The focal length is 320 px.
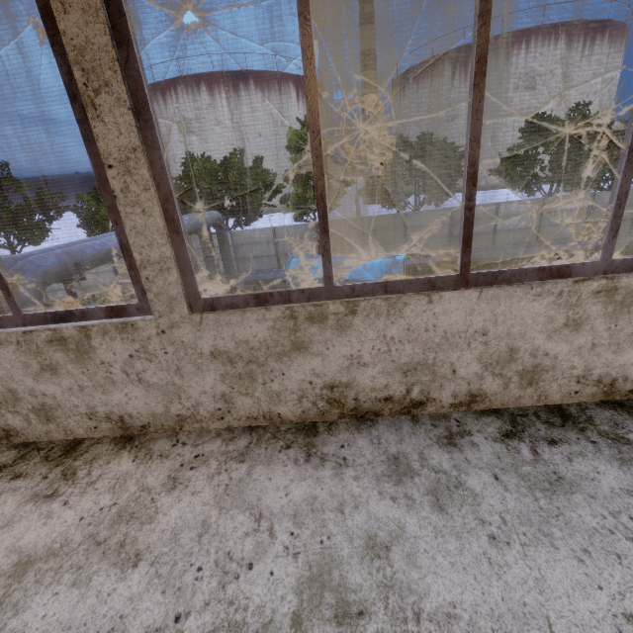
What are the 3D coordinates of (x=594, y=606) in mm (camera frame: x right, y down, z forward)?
(934, 974, 1062)

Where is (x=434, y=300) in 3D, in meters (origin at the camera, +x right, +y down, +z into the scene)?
(0.63, -0.09, 1.70)

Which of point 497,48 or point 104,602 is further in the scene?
point 497,48

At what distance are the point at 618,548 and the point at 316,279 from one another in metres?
14.1

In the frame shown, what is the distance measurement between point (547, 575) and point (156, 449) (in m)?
1.99

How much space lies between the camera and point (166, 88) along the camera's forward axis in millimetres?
71375

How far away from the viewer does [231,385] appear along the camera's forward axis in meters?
1.93

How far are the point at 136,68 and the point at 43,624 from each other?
222 cm

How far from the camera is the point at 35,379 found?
1939 millimetres

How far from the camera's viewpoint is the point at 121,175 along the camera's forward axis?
1483mm

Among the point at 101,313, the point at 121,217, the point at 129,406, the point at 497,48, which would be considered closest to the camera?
the point at 121,217

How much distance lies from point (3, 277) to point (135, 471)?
1283 millimetres

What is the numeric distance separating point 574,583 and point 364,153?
269 feet

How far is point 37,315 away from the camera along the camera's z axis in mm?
1798

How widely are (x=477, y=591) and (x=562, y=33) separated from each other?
3936 inches

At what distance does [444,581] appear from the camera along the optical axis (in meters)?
1.17

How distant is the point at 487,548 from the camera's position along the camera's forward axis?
4.12 ft

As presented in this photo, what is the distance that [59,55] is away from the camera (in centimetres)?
133

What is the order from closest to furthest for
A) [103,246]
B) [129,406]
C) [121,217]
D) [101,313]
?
[121,217] → [101,313] → [129,406] → [103,246]

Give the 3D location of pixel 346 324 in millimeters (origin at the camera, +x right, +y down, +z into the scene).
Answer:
(168, 47, 1763)

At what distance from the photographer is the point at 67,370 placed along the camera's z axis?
6.27ft

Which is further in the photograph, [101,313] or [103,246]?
[103,246]

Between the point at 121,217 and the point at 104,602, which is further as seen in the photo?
the point at 121,217
